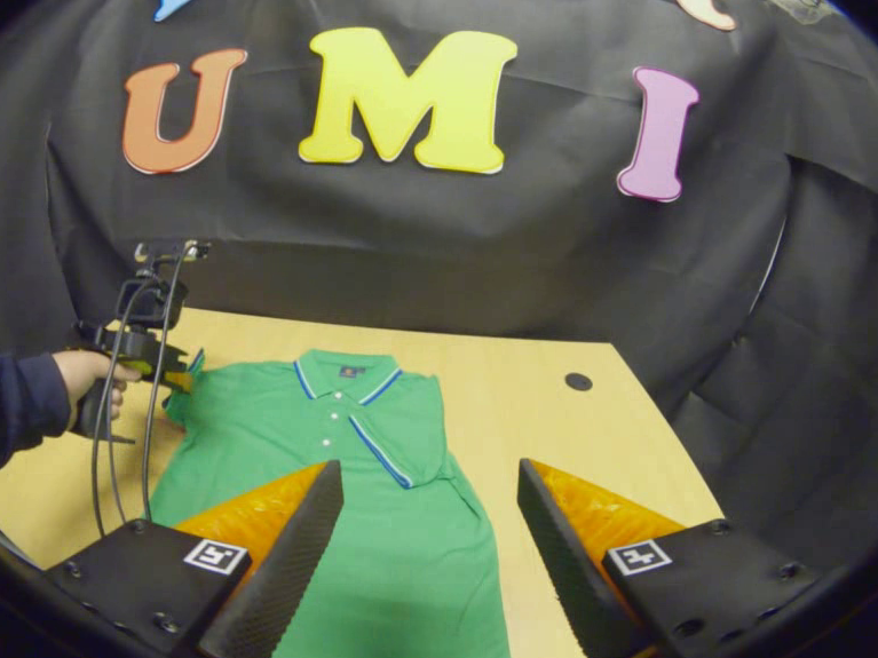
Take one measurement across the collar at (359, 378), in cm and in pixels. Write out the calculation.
Real size ≈ 16.1 cm
Endpoints: (297, 373), (394, 381)
Apparent size = √((394 - 297)² + (381 - 373)²) = 97 px
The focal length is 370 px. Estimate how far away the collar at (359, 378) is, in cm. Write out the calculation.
Distance = focal length · real size / apparent size = 370 · 16.1 / 97 = 61.4 cm
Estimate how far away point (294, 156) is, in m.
0.573
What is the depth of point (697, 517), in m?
0.320
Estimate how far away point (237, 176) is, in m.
0.579
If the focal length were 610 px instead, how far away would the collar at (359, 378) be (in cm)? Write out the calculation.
Distance = focal length · real size / apparent size = 610 · 16.1 / 97 = 101.2 cm
